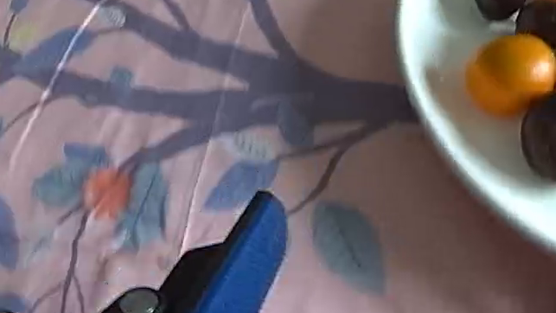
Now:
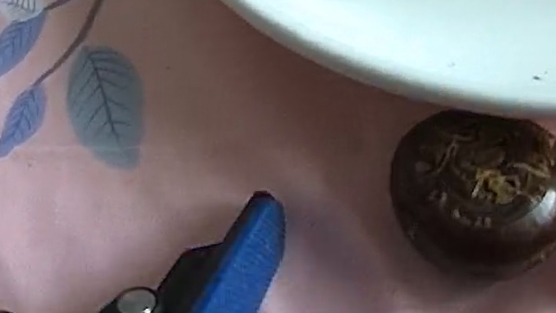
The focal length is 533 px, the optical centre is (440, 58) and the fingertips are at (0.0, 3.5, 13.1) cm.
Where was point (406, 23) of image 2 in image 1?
out of view
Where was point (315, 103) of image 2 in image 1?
[515, 265]
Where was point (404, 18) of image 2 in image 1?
out of view
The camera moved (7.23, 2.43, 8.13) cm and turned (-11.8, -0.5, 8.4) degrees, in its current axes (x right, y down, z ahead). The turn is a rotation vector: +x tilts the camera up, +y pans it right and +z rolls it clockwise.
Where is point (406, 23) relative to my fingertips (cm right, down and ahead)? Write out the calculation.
Same point in image 1: out of view, so can't triangulate
Depth by eye ≈ 13.8 cm
Right of the camera = (x − centre x) × depth / focal length = (406 − 440) × 13.8 / 533 = -0.9 cm
Down from the camera = (y − centre y) × depth / focal length = (23 − 58) × 13.8 / 533 = -0.9 cm
Offset = (right, down, depth) − fingertips = (-0.9, -0.9, 13.8) − (0.0, 3.5, 13.1) = (-0.9, -4.4, 0.7) cm
Would closing now pinch that exact spot? no
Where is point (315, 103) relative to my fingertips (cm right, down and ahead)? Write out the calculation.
Same point in image 1: (515, 265)
Lens distortion: noticeable, but triangulation still works here
Without the rotation = (515, 265) rotated by (11.8, 0.5, -8.4) degrees = (536, 135)
Parallax in x = 536 − 315 = 221 px
Pixels from centre = 536 − 440 = 96 px
Depth = (focal length × move right − pixels from centre × move ahead) / parallax = (533 × 7.23 − 96 × 8.13) / 221 = (3853.59 − 780.48) / 221 = 3073.11 / 221 = 13.9 cm
Right of the camera = (x − centre x) × depth / focal length = (315 − 440) × 13.9 / 533 = -3.3 cm
Down from the camera = (y − centre y) × depth / focal length = (103 − 58) × 13.9 / 533 = 1.2 cm
Offset = (right, down, depth) − fingertips = (-3.3, 1.2, 13.9) − (0.0, 3.5, 13.1) = (-3.3, -2.3, 0.8) cm
Would closing now pinch that exact spot? no
